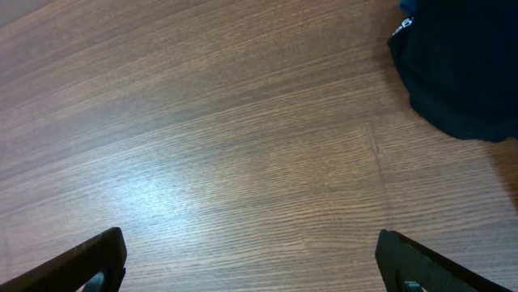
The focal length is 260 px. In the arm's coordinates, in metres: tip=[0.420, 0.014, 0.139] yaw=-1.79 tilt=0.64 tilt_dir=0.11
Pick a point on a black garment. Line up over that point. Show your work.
Black garment: at (454, 49)
Spot straight below the gripper: (295, 211)
Error right in the image ≈ 0.127 m
Error up in the image ≈ 0.126 m
Image right, in the arm's axes = (cos(yaw), sin(yaw)) = (cos(-1.79), sin(-1.79)) = (-0.217, -0.976)
Image up, in the arm's axes = (-sin(yaw), cos(yaw)) = (0.976, -0.217)
Move = error right × image right + error up × image up = 0.127 × (-0.217, -0.976) + 0.126 × (0.976, -0.217) = (0.095, -0.151) m
Goal = tip + move = (0.420, 0.014) + (0.095, -0.151) = (0.515, -0.137) m
Length of the move = √(0.095² + (-0.151)²) = 0.178 m
Lined up before moving (within 0.02 m)? 0.178 ≥ 0.02, so no
